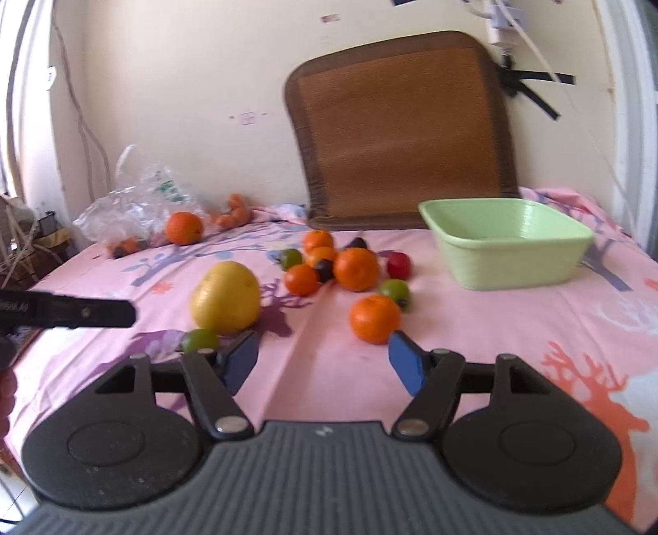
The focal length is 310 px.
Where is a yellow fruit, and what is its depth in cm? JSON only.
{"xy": [225, 303], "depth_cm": 23.5}
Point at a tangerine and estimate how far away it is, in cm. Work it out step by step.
Pixel: (373, 315)
Edge pixels: (349, 319), (400, 319)
Span in the image = 400 - 349 = 51 px
Physical span ~ 3.8 cm
Depth = focal length * physical span / span in the image = 310 * 3.8 / 51 = 23.1 cm
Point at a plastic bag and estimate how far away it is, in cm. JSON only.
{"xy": [128, 219], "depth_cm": 55.6}
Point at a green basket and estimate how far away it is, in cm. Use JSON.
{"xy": [496, 244], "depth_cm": 22.1}
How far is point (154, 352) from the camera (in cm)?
24.4
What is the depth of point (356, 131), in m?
0.512
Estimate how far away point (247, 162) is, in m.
0.617
